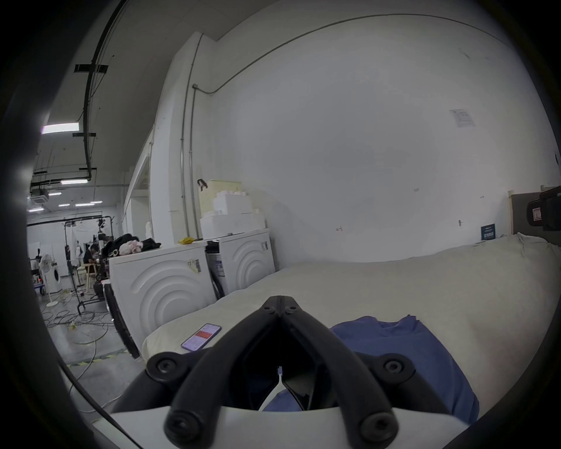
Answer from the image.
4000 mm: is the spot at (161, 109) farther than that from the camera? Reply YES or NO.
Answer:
NO
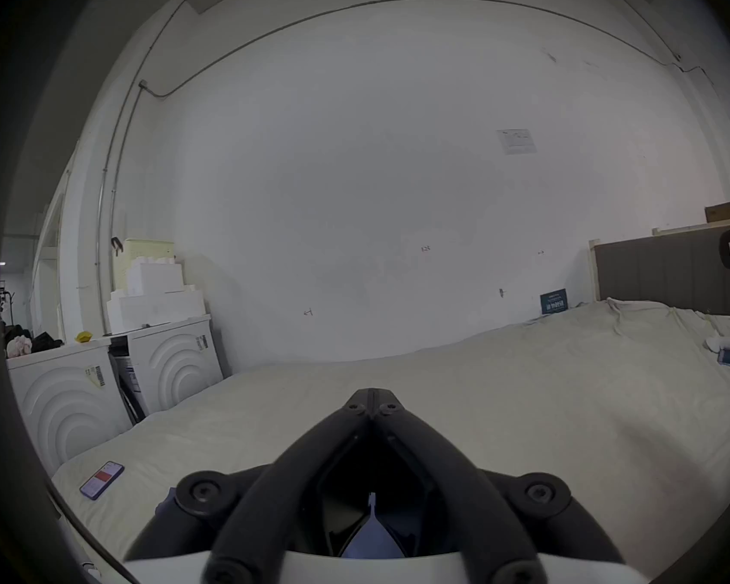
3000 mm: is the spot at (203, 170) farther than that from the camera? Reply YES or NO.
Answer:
NO
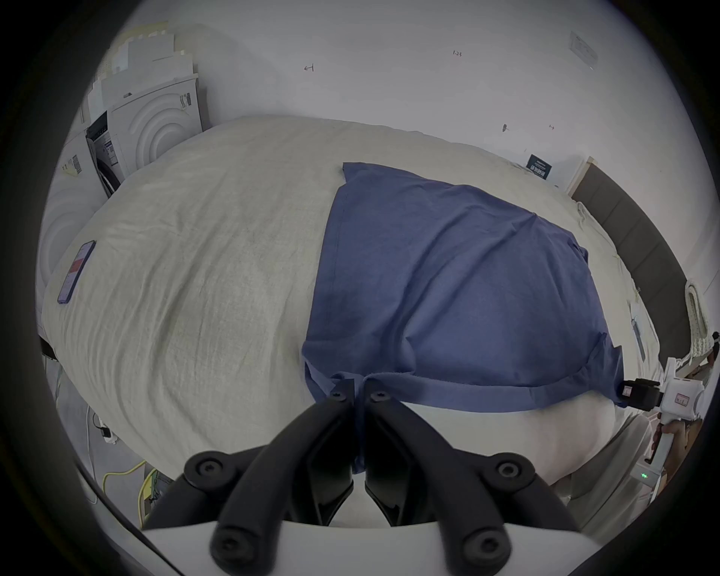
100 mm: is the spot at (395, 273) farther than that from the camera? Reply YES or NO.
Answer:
YES
